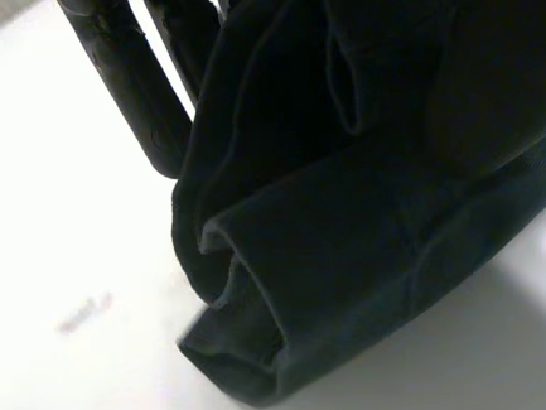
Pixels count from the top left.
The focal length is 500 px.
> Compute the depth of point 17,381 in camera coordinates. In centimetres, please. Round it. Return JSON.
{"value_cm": 20}
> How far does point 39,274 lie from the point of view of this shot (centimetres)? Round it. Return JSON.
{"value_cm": 23}
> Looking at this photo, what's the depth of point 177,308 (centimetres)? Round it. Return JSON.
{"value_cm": 18}
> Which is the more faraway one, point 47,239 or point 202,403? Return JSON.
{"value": "point 47,239"}
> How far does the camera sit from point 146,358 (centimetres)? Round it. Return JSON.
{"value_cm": 18}
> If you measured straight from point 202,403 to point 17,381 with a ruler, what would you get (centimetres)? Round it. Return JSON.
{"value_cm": 9}
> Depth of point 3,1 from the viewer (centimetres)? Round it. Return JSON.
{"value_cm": 62}
